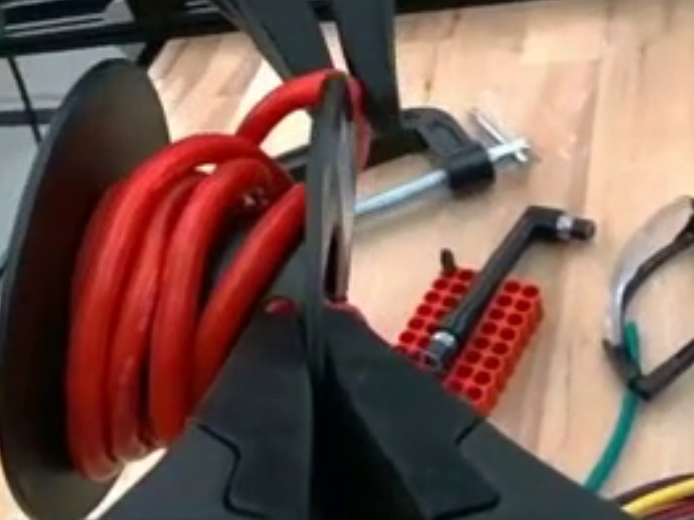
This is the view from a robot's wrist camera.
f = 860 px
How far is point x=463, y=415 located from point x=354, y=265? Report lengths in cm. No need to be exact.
35

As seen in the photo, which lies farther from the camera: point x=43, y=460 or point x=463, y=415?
point x=43, y=460

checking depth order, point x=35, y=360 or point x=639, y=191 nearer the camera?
point x=35, y=360

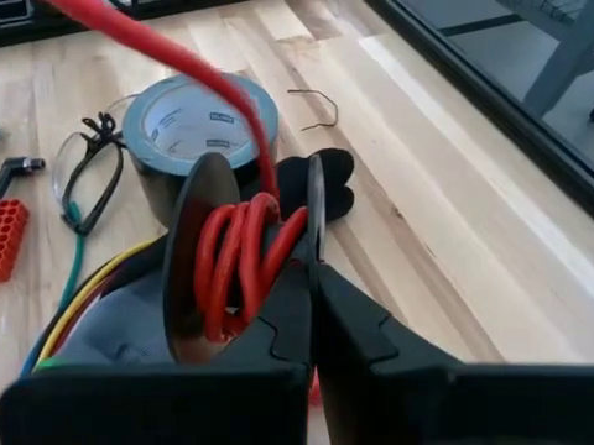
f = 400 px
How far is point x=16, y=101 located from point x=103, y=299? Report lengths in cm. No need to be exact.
26

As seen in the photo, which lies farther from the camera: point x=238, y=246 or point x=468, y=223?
point x=468, y=223

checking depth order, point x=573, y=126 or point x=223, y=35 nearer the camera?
point x=223, y=35

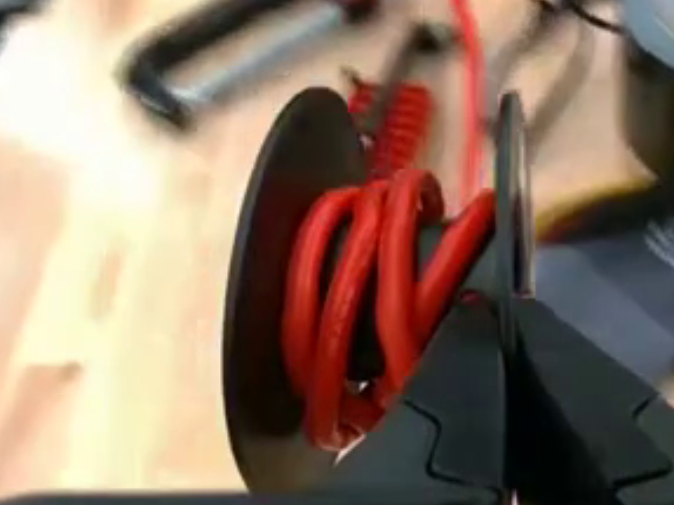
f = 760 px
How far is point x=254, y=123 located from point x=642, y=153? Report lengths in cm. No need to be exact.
21

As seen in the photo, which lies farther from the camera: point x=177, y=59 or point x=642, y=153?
point x=177, y=59

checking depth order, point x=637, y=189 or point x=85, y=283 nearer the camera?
point x=637, y=189

